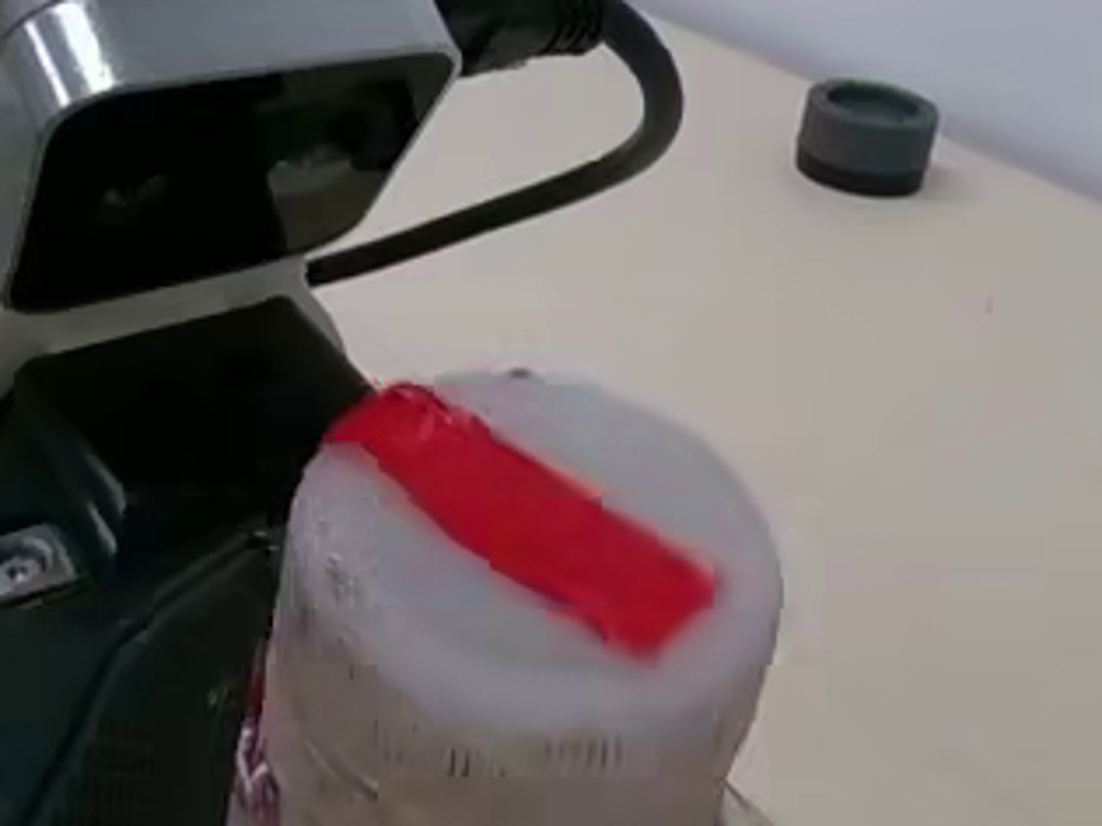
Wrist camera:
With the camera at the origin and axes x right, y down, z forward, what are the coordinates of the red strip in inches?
-0.3, 0.2, 4.6
